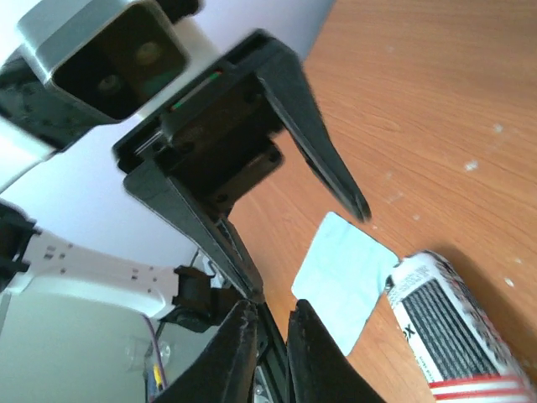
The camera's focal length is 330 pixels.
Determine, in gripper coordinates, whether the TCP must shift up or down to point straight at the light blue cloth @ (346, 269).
down
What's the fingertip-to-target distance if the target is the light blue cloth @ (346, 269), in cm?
32.8 centimeters
